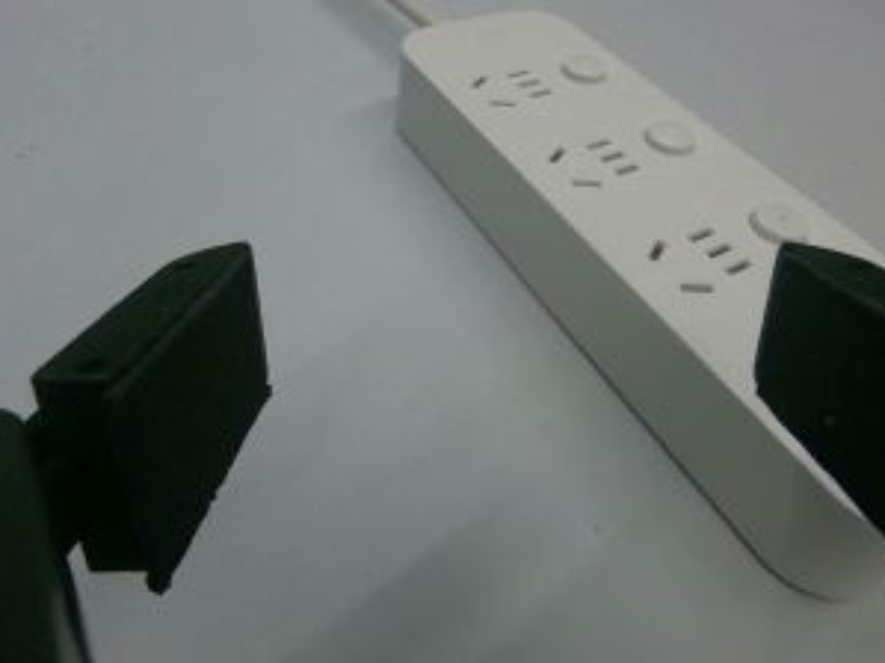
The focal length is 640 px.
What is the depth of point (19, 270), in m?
0.173
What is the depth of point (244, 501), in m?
0.135
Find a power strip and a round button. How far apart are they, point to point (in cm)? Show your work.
Power strip: at (634, 217), depth: about 16.1 cm
Round button: at (779, 223), depth: about 16.1 cm
Difference across the image: about 3.7 cm
Depth difference = 16.1 - 16.1 = 0.0 cm
Straight-line distance = sqrt(difference across the image^2 + depth difference^2) = sqrt(3.7^2 + 0.0^2) = 3.7 cm
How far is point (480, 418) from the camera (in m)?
0.153
